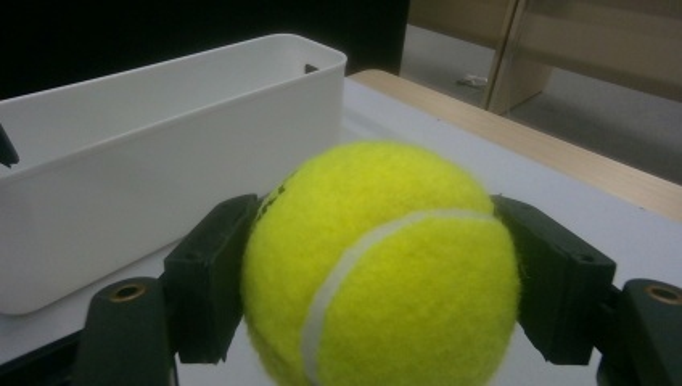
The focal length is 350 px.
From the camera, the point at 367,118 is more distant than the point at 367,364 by 13.1 inches.
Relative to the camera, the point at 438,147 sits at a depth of 13.9 inches.
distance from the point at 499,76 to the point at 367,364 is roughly 69.0 inches
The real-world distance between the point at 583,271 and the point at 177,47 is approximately 45.4 inches.
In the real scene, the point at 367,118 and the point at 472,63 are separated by 86.9 inches, point to point.
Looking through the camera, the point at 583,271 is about 2.6 inches away.
